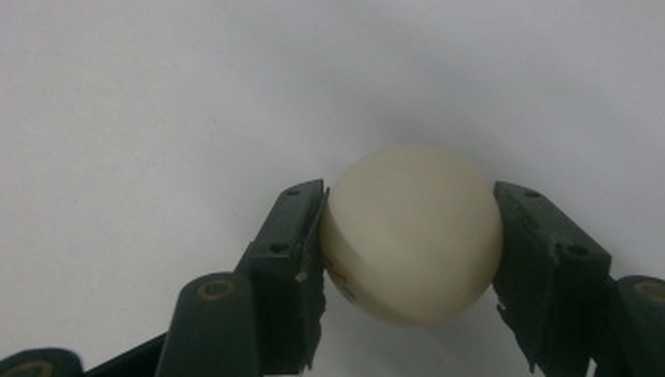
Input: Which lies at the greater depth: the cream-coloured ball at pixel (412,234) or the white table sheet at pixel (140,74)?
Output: white table sheet
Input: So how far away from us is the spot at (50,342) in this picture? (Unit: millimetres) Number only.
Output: 139
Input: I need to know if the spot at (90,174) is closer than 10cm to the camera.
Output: No
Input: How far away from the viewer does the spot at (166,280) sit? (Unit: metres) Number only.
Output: 0.141
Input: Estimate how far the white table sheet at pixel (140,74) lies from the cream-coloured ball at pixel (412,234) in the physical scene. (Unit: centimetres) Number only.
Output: 12.5
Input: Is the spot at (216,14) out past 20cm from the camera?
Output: No
